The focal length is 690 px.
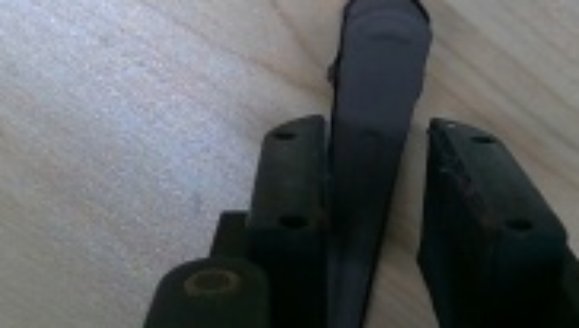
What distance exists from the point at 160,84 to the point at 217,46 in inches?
0.45

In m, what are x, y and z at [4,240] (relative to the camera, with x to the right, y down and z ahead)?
(-0.049, 0.013, 0.123)

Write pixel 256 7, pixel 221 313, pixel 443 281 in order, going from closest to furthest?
pixel 221 313, pixel 443 281, pixel 256 7

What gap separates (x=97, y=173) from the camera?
118mm

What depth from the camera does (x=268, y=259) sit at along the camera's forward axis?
0.232 ft

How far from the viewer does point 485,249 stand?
69 mm

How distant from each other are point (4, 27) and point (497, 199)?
83mm

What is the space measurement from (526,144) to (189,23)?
0.190 ft

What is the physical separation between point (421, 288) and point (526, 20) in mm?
48

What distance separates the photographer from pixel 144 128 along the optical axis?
0.115m

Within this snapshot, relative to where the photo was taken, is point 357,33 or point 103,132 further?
point 103,132

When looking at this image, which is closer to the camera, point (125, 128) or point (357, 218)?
point (357, 218)

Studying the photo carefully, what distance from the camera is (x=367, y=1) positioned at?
10.4 cm

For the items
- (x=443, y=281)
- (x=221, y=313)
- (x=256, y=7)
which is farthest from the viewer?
(x=256, y=7)

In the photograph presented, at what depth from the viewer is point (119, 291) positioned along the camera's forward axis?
12.3 centimetres

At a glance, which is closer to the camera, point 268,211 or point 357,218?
point 268,211

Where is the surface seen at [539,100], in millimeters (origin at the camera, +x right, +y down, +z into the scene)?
(40, -10, 109)

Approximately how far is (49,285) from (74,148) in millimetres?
26

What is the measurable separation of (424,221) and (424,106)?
2.3cm

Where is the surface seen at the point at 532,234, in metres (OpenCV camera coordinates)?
(0.024, 0.007, 0.067)

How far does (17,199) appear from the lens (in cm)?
12.1

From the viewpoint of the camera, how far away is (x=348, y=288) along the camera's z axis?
0.103 metres

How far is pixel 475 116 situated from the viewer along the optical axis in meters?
0.110
